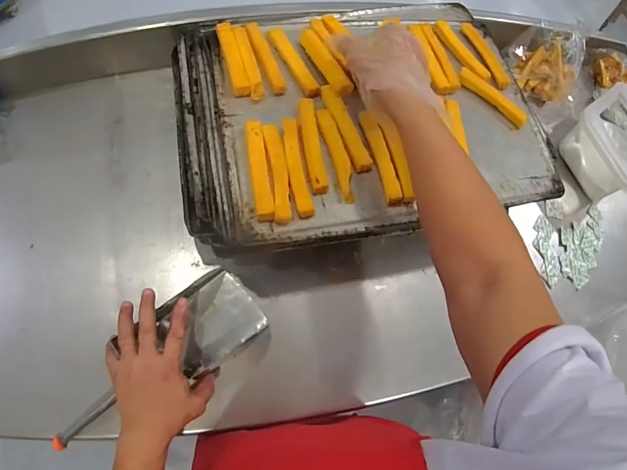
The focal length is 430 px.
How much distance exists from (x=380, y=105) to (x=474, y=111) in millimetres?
215

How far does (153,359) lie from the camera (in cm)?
42.7

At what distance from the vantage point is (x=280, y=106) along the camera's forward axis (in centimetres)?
53.6

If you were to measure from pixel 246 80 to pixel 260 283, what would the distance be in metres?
0.275

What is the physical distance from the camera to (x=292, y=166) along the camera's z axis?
1.594 feet

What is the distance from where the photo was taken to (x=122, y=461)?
361 mm

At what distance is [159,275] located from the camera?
1.839ft

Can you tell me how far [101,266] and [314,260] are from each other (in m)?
0.304

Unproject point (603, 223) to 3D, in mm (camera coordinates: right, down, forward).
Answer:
(588, -17, 721)

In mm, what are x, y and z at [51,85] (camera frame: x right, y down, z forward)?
(-448, -261, 612)

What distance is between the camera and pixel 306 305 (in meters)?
0.602

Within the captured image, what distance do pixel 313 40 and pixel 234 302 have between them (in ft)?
1.220

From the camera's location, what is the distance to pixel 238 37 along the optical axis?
0.537 metres

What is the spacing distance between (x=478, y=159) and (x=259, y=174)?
0.974 feet

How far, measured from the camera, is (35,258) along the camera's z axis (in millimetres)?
536

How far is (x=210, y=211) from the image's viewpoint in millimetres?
491

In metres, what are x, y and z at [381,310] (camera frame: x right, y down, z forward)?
(0.100, 0.109, 0.614)
